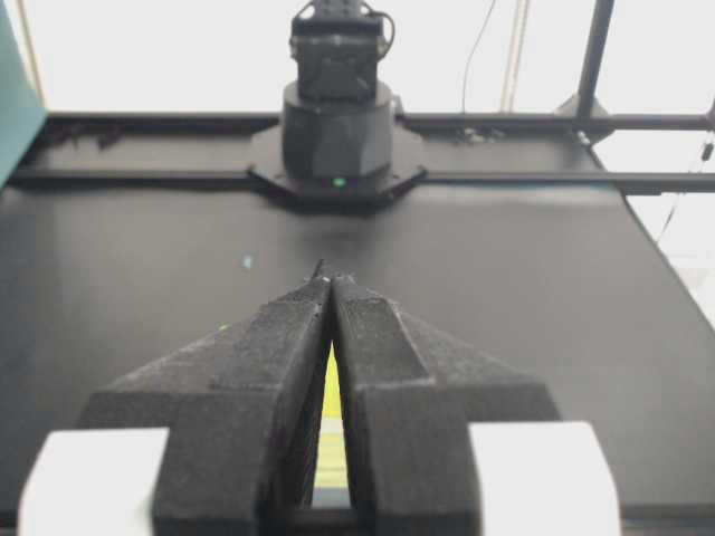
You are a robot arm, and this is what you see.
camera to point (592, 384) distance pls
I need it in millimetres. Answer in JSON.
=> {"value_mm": 523}
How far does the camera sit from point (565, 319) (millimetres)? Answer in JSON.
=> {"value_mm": 594}
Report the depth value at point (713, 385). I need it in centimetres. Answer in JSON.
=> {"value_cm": 52.4}
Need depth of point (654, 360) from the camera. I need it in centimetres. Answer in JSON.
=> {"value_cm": 54.9}
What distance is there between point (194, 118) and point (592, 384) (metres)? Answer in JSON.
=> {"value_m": 0.651}
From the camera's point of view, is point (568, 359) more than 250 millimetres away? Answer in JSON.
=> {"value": true}
